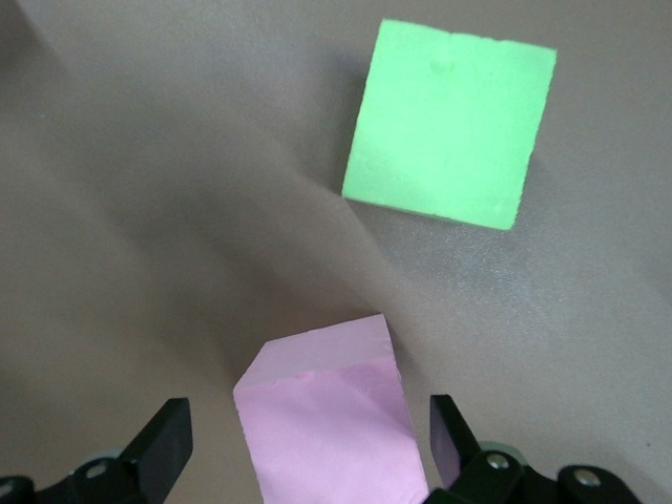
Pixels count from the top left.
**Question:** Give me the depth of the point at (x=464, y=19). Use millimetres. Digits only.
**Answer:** 188

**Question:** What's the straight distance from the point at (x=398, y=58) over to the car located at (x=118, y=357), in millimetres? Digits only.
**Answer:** can't see any car

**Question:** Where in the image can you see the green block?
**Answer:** (x=452, y=121)

